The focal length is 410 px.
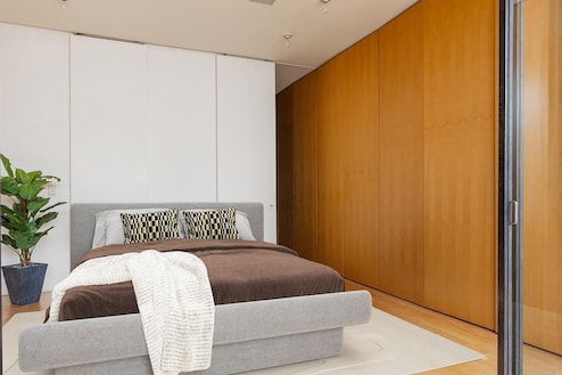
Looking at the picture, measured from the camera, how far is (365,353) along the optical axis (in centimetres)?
252

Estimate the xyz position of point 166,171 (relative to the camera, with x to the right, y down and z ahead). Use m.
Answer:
(-1.28, -0.17, 4.58)

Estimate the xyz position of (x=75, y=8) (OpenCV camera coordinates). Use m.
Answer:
(-1.83, -1.59, 3.71)

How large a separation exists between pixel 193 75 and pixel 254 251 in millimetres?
2475

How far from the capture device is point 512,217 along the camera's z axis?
5.46 ft

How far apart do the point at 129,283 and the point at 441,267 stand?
2.49 meters

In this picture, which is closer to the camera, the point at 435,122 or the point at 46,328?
the point at 46,328

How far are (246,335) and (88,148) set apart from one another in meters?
3.02

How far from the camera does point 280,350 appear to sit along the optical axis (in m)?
2.30

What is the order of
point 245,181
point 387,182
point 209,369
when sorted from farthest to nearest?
point 245,181 > point 387,182 > point 209,369

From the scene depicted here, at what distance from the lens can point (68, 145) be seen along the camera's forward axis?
13.8ft

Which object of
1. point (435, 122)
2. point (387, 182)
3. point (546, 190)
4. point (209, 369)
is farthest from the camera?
point (387, 182)

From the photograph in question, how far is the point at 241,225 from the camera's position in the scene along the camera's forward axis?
4.23 meters

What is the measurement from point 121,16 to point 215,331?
10.3 feet

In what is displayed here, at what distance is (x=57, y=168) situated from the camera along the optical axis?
4157 mm

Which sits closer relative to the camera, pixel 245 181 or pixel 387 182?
pixel 387 182

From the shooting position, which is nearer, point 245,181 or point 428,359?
point 428,359

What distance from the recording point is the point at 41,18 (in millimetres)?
3923

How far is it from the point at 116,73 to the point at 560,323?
4.35 meters

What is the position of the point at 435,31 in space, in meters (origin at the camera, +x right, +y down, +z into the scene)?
(1.30, -1.32, 3.49)

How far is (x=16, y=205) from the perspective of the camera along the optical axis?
3695 mm

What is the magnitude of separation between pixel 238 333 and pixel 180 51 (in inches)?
138

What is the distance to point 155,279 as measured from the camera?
84.1 inches
